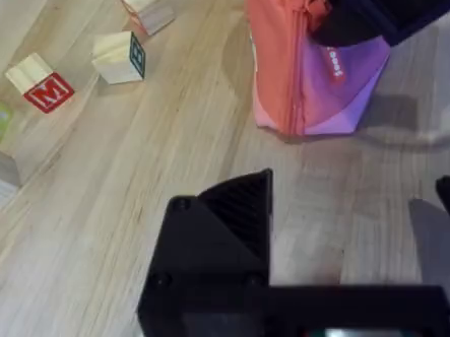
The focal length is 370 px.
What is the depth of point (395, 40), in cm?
17.2
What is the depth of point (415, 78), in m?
0.295
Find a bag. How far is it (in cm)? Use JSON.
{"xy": [315, 79], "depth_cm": 23.1}
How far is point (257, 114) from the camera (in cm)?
28.1
